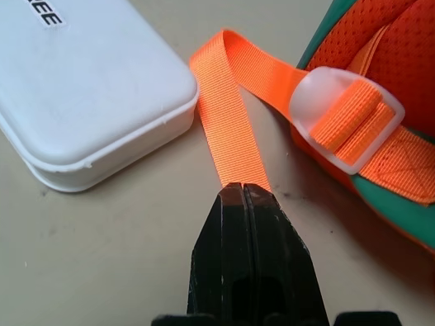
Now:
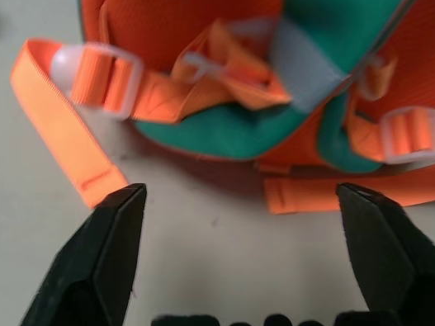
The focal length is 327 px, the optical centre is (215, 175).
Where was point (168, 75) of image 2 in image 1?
[429, 140]
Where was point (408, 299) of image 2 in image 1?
on the gripper
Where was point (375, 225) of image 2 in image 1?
on the gripper
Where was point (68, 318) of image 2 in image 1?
on the gripper
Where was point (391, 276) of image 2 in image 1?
on the gripper
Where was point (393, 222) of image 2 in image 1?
on the gripper
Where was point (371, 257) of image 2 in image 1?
on the gripper
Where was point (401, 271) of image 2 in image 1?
on the gripper
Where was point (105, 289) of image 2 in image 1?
on the gripper
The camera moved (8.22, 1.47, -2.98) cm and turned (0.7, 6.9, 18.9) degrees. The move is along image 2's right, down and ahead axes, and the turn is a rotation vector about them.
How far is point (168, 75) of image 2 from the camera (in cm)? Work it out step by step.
Match in image 1: (429, 140)
Lens distortion: small
With the camera's turn undone = (429, 140) rotated by (-0.7, -6.9, -18.9) degrees = (357, 89)
Shift in x = 357 - 168 = 189 px
Pixels from centre = 357 - 215 = 142 px
Depth = (focal length * move right - pixels from centre * move ahead) / shift = (327 * 8.22 - 142 * (-2.98)) / 189 = (2687.94 - (-423.16)) / 189 = 3111.1 / 189 = 16.5 cm
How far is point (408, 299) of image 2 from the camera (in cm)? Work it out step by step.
Match in image 1: it moves with the camera, so can't triangulate
Depth: about 7.9 cm
